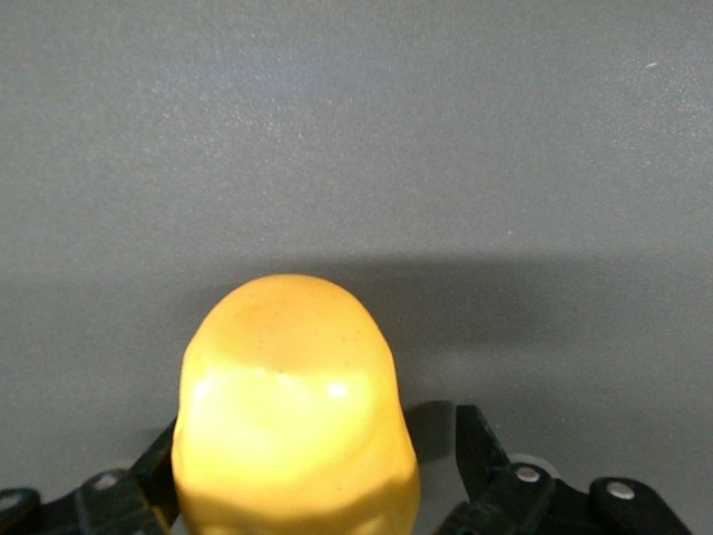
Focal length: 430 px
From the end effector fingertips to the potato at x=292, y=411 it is seven centimetres.
